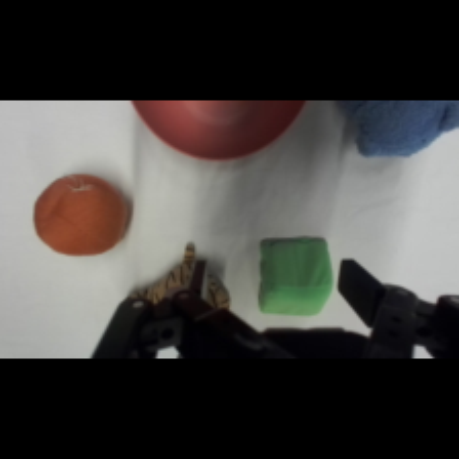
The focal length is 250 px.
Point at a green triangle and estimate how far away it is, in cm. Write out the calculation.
Position in the image: (296, 273)
Edge pixels: (296, 238), (296, 314)
Apparent size = 314 - 238 = 76 px
Actual size ≈ 9.3 cm
Distance = focal length · actual size / apparent size = 250 · 9.3 / 76 = 30.6 cm
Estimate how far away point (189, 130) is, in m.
0.27
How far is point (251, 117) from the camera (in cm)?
27.8
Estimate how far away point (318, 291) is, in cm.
28.6
